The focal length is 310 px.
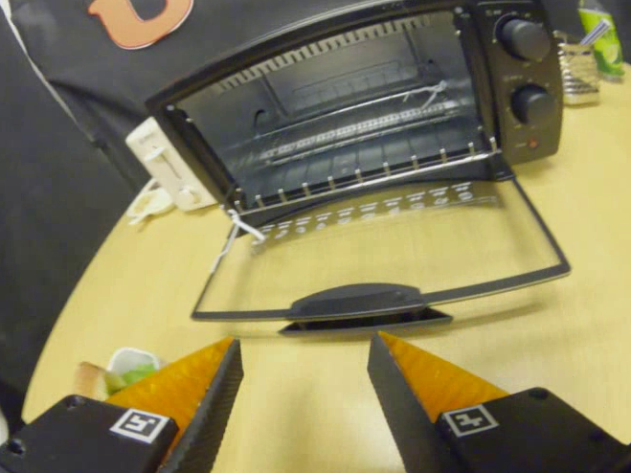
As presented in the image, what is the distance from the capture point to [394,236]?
0.839ft

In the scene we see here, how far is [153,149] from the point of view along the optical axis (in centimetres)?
34.0

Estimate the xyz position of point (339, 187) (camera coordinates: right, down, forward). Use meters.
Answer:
(0.022, -0.053, 0.289)

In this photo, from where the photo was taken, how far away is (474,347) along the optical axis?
0.536ft

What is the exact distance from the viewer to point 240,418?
0.181 meters

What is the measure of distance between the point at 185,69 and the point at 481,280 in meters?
0.782

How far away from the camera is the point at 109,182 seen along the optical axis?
815 millimetres

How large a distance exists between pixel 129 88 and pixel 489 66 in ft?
2.790

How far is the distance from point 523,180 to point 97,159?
3.406ft

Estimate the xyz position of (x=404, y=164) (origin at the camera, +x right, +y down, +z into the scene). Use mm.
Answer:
(79, -73, 263)

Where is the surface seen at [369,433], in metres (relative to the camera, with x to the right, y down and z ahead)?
(0.033, 0.133, 0.147)

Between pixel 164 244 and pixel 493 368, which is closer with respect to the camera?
pixel 493 368

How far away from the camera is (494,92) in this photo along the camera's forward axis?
17.9cm

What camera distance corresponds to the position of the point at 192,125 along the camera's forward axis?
0.243m

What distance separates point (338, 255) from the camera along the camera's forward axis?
265mm

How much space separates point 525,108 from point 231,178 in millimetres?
268

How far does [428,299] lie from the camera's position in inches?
6.37

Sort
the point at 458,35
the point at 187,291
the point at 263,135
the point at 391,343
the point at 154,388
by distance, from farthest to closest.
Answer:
1. the point at 263,135
2. the point at 187,291
3. the point at 458,35
4. the point at 391,343
5. the point at 154,388

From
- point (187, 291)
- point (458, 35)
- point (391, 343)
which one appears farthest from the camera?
point (187, 291)

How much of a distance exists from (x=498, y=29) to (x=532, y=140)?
112 millimetres

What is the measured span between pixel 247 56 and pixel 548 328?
286mm

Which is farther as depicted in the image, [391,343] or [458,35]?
[458,35]

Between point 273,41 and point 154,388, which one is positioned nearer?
point 154,388
